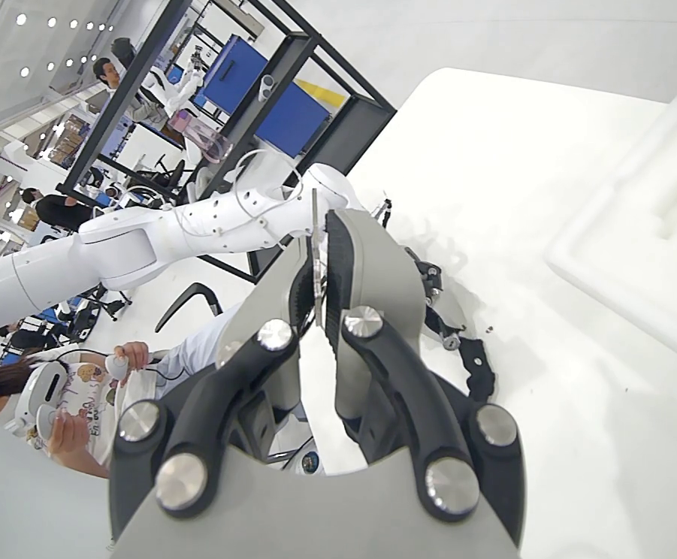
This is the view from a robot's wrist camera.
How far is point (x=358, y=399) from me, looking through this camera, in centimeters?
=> Maybe 9.1cm.
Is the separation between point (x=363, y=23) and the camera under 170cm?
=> No
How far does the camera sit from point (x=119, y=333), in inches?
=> Point (x=119, y=333) sits about 159.3in away.
